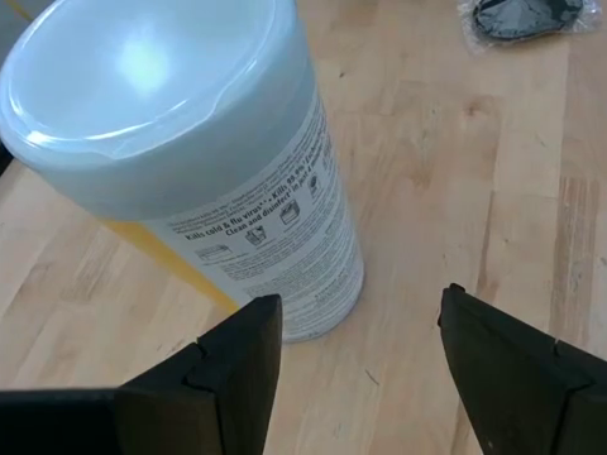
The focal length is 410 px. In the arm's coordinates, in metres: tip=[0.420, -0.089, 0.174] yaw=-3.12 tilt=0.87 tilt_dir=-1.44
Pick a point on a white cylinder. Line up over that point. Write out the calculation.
White cylinder: at (186, 151)
Going straight down, the gripper lands at: (376, 396)
Error right in the image ≈ -0.046 m
Error up in the image ≈ 0.040 m
Image right, in the arm's axes = (cos(yaw), sin(yaw)) = (cos(-3.12), sin(-3.12)) = (-1.000, -0.022)
Image up, in the arm's axes = (-sin(yaw), cos(yaw)) = (0.022, -1.000)
Move = error right × image right + error up × image up = -0.046 × (-1.000, -0.022) + 0.040 × (0.022, -1.000) = (0.047, -0.039) m
Goal = tip + move = (0.420, -0.089) + (0.047, -0.039) = (0.467, -0.128) m
Length of the move = √(0.047² + (-0.039)²) = 0.061 m
Lined up already (within 0.02 m)? 0.061 ≥ 0.02, so no
